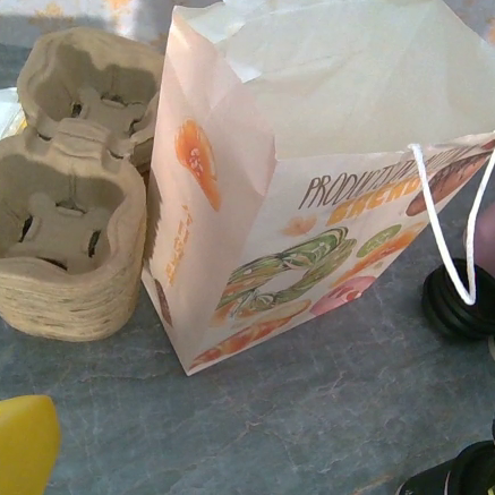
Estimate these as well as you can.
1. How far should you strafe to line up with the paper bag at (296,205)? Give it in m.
0.010 m right
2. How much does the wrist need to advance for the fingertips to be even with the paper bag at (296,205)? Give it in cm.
12.5 cm
